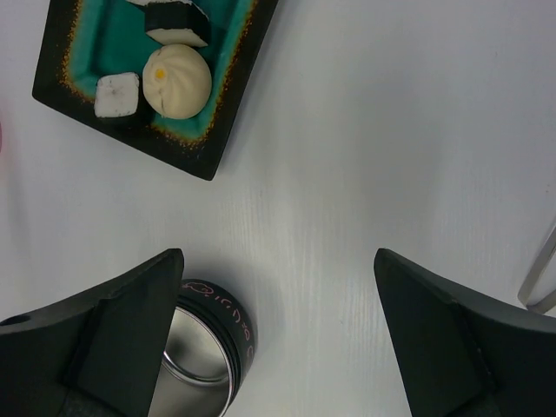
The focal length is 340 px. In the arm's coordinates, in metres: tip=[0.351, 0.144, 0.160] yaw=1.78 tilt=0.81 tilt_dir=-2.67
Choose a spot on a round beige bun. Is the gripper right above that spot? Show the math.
Round beige bun: at (178, 80)
Spot straight below the gripper: (324, 218)
Error right in the picture ≈ -0.106 m
Error up in the picture ≈ 0.111 m
Picture right, in the arm's axes = (cos(yaw), sin(yaw)) = (cos(1.78), sin(1.78)) = (-0.208, 0.978)
Picture up, in the arm's axes = (-sin(yaw), cos(yaw)) = (-0.978, -0.208)
Move = error right × picture right + error up × picture up = -0.106 × (-0.208, 0.978) + 0.111 × (-0.978, -0.208) = (-0.087, -0.127) m
Target = tip + move = (0.351, 0.144) + (-0.087, -0.127) = (0.264, 0.017) m
Distance to move = √((-0.087)² + (-0.127)²) = 0.154 m
Lined up (within 0.02 m)? 0.154 ≥ 0.02, so no
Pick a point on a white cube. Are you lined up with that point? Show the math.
White cube: at (117, 95)
Spot straight below the gripper: (324, 218)
Error right in the picture ≈ -0.167 m
Error up in the picture ≈ 0.105 m
Picture right, in the arm's axes = (cos(yaw), sin(yaw)) = (cos(1.78), sin(1.78)) = (-0.208, 0.978)
Picture up, in the arm's axes = (-sin(yaw), cos(yaw)) = (-0.978, -0.208)
Move = error right × picture right + error up × picture up = -0.167 × (-0.208, 0.978) + 0.105 × (-0.978, -0.208) = (-0.068, -0.185) m
Target = tip + move = (0.351, 0.144) + (-0.068, -0.185) = (0.283, -0.041) m
Distance to move = √((-0.068)² + (-0.185)²) = 0.197 m
Lined up (within 0.02 m)? 0.197 ≥ 0.02, so no
